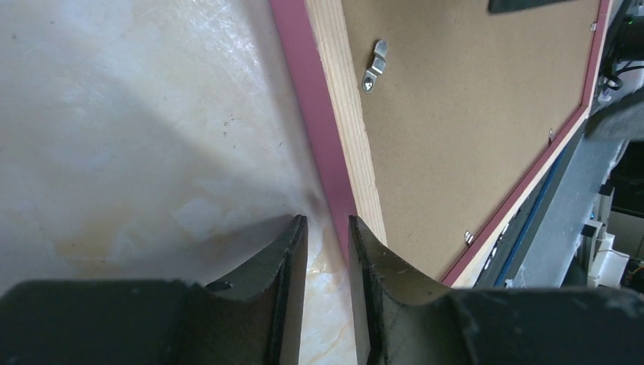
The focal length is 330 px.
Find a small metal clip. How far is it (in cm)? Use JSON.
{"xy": [377, 68], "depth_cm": 15.5}
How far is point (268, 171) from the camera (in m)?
0.136
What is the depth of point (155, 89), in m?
0.100
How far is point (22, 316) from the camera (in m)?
0.032
